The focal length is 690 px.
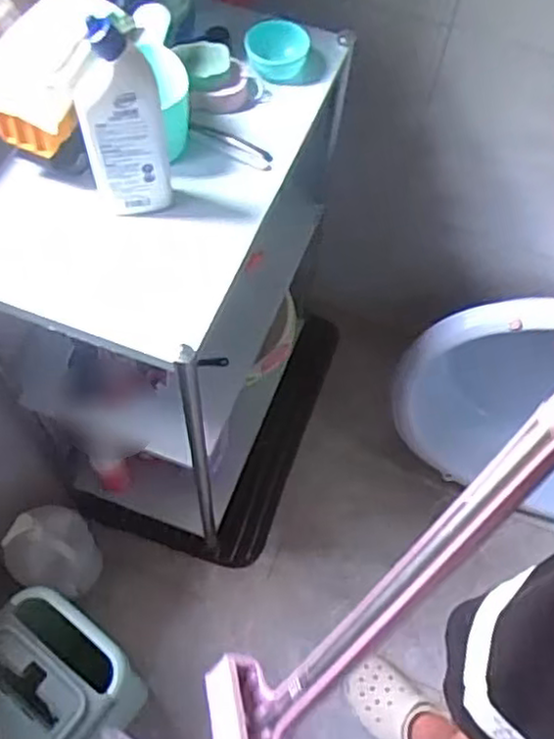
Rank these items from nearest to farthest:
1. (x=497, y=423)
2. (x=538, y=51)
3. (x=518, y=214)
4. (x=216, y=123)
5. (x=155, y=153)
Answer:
(x=155, y=153)
(x=216, y=123)
(x=538, y=51)
(x=518, y=214)
(x=497, y=423)

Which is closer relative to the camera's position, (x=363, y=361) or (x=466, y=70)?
(x=466, y=70)

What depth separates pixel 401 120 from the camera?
3.842 ft

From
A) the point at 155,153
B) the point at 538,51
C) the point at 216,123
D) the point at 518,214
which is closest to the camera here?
the point at 155,153

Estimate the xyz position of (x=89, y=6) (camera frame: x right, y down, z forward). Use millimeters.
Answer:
(-221, -427, 825)

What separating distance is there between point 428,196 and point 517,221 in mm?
196

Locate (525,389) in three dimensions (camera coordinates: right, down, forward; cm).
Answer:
(53.4, 4.4, 147.9)

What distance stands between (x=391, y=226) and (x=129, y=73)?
80.0 cm

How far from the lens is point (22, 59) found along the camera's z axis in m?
0.754

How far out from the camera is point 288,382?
156.5cm

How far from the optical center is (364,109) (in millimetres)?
1149

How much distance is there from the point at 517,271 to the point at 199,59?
0.865 metres

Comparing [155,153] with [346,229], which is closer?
[155,153]

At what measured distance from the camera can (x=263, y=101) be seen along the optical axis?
947mm

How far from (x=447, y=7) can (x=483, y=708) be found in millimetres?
933

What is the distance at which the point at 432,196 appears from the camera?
133.1 centimetres

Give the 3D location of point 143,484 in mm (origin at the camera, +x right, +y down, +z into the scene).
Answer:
(-267, 231, 1364)

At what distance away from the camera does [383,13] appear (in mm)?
1033

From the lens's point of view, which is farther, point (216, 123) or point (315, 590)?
point (315, 590)

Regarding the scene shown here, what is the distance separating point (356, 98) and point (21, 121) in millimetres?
574

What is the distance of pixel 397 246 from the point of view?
56.57 inches

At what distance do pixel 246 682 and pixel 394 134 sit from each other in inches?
36.19

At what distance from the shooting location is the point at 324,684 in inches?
21.88
